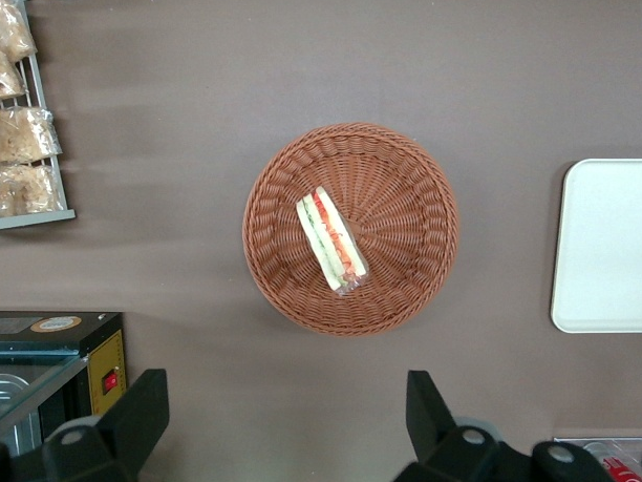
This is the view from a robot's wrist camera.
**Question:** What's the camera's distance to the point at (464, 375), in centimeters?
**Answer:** 64.9 centimeters

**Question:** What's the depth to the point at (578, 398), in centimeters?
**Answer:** 65.7 centimeters

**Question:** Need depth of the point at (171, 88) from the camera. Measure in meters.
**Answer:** 0.578 meters

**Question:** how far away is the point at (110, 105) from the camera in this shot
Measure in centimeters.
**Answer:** 58.1 centimeters

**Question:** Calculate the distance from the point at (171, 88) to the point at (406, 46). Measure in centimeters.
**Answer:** 33.7 centimeters

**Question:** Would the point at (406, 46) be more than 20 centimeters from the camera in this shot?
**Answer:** yep

